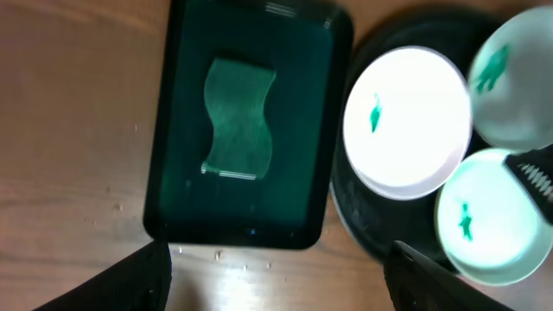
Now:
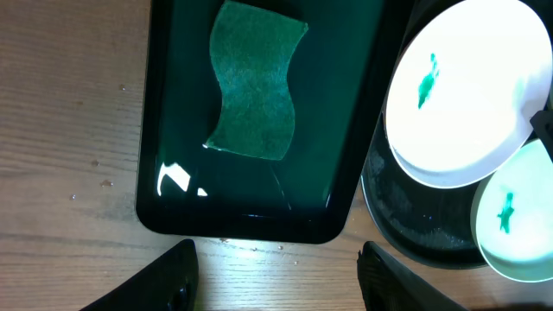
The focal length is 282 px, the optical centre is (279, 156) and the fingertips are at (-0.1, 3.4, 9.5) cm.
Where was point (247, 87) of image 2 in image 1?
[233, 121]
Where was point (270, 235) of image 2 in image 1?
[255, 242]
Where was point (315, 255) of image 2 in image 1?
[301, 273]
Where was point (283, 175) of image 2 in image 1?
[266, 193]
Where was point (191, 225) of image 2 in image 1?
[189, 236]
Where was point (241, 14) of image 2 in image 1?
[227, 67]
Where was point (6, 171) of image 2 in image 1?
[32, 198]
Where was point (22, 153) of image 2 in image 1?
[47, 182]
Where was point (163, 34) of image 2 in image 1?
[169, 84]
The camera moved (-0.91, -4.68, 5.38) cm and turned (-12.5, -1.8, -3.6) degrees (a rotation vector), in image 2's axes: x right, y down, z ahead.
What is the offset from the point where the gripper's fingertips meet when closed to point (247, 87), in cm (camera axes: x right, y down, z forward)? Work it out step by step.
Same point in image 1: (233, 121)
Lens distortion: small
Corrected for the turn = (233, 121) rotated by (12.5, 1.8, 3.6) degrees = (244, 53)
Shift in y = 53 - 87 = -34 px
Pixels from centre = 53 - 156 = -103 px
Depth = (focal length * move down - pixels from centre * move ahead) / shift = (282 * (-4.68) - (-103) * 5.38) / (-34) = (-1319.76 - (-554.14)) / (-34) = -765.62 / (-34) = 22.5 cm
Right of the camera = (x - centre x) * depth / focal length = (247 - 279) * 22.5 / 282 = -2.6 cm
Down from the camera = (y - centre y) * depth / focal length = (87 - 156) * 22.5 / 282 = -5.5 cm
Offset = (right, down, depth) - fingertips = (-2.6, -5.5, 22.5) - (-0.1, 3.4, 9.5) = (-2.5, -8.9, 13.0) cm
Is that point where the fingertips would close? no
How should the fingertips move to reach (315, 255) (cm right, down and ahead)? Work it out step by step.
Same point in image 1: (301, 273)
Lens distortion: small
Corrected for the turn = (301, 273) rotated by (12.5, 1.8, 3.6) degrees = (303, 207)
Shift in y = 207 - 255 = -48 px
Pixels from centre = 207 - 156 = 51 px
Depth = (focal length * move down - pixels from centre * move ahead) / shift = (282 * (-4.68) - 51 * 5.38) / (-48) = (-1319.76 - 274.38) / (-48) = -1594.14 / (-48) = 33.2 cm
Right of the camera = (x - centre x) * depth / focal length = (315 - 279) * 33.2 / 282 = 4.2 cm
Down from the camera = (y - centre y) * depth / focal length = (255 - 156) * 33.2 / 282 = 11.7 cm
Offset = (right, down, depth) - fingertips = (4.2, 11.7, 33.2) - (-0.1, 3.4, 9.5) = (4.3, 8.3, 23.7) cm
Is that point where the fingertips would close? no
